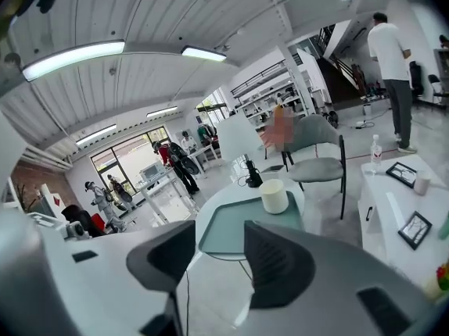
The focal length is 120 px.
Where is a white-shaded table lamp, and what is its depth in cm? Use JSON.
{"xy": [239, 139], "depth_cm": 47.6}
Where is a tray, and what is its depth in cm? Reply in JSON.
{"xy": [224, 235], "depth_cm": 37.1}
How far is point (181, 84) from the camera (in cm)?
309.1
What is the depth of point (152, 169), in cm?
207.1
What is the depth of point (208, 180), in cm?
305.1
